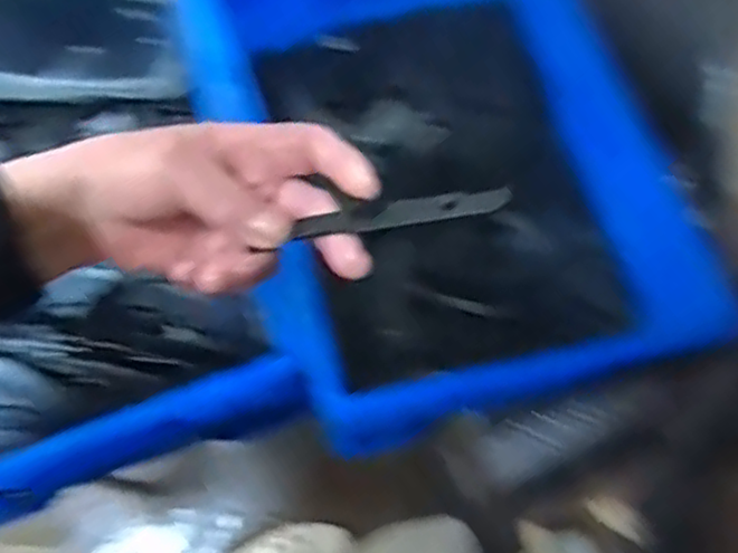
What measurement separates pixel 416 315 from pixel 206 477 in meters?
0.71

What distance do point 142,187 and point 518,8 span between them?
47.7 cm

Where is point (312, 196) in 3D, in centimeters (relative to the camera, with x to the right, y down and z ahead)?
(-2.7, -3.9, 37.0)

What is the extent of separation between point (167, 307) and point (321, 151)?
0.31m

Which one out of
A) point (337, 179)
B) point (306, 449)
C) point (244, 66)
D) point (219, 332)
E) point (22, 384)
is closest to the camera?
point (337, 179)

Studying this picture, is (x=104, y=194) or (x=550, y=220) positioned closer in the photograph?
(x=104, y=194)

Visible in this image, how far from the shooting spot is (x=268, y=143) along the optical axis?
1.190 feet

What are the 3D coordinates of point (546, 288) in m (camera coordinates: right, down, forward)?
(0.154, 0.011, 0.650)

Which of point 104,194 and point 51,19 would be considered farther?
point 51,19

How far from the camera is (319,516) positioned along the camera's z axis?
119.9 cm

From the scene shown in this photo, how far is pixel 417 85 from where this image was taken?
71.4 centimetres

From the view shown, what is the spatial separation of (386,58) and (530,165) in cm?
16.8

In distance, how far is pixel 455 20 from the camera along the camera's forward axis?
71.3cm

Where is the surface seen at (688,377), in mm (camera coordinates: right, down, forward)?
(234, 74, 543)

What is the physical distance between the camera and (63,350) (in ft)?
1.94

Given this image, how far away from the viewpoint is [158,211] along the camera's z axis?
362mm

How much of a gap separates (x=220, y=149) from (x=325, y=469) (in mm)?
923

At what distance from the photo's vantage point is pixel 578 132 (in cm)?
69.6

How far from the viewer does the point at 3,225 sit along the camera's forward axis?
1.051 ft

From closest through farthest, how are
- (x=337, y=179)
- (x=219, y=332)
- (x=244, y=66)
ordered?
(x=337, y=179), (x=219, y=332), (x=244, y=66)

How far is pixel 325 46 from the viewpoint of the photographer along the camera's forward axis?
0.71m

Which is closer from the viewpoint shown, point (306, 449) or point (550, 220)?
point (550, 220)

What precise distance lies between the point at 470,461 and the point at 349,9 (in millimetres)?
416
